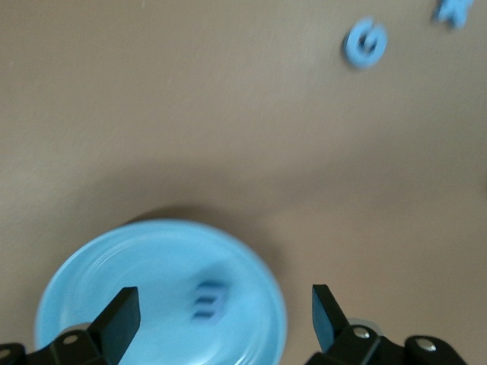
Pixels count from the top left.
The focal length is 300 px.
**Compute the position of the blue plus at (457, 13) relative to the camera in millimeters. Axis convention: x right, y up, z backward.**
[171, 137, -235]

